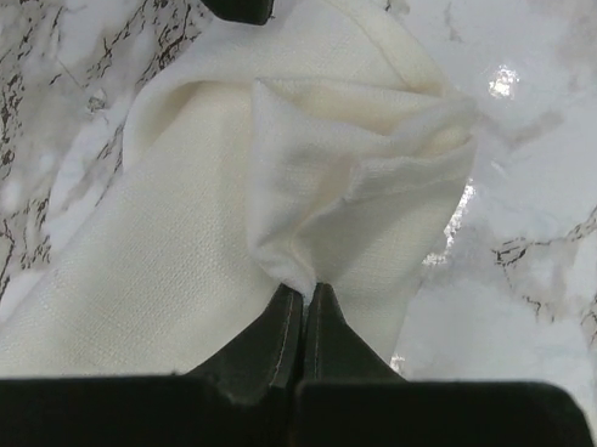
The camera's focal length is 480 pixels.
Operator: The point at column 403, row 287 closer than the point at column 276, row 389? True or false?
Robot: False
Operator: Guess how far the point at column 505, row 102 is from the lens. Use inches. Just the number.
Robot: 7
Operator: How much extra distance from the camera does the point at column 531, row 321 have compared with the point at column 422, row 152? Use inches. Just the number.
Robot: 1
Operator: How far from the camera would you say the point at column 91, row 282 is? Use inches. Just the number.
Robot: 6
Operator: Find the real distance, not the image one, between the point at column 422, row 152 and the point at column 531, row 321. Use inches. Just the number.
Robot: 3
